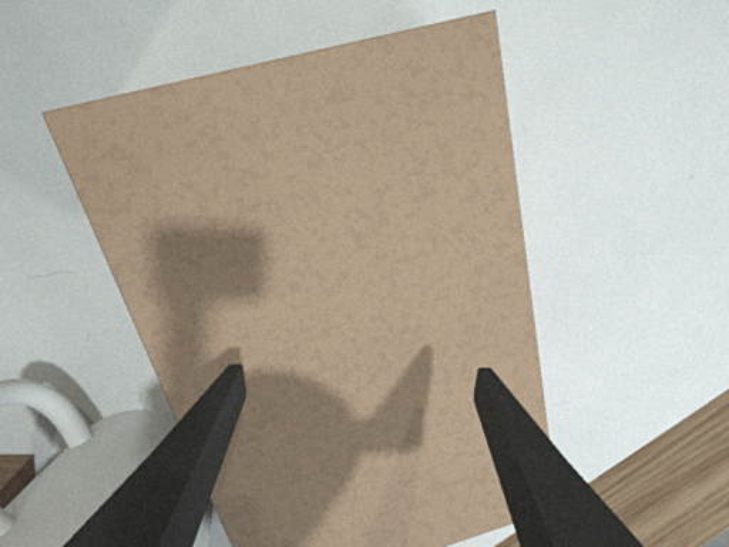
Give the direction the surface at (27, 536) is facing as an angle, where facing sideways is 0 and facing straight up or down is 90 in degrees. 1°
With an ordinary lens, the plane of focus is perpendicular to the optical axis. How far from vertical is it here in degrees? 73°
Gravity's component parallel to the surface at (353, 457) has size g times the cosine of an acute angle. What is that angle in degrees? 90°
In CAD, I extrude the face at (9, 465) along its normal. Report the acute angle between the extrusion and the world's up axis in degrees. 90°
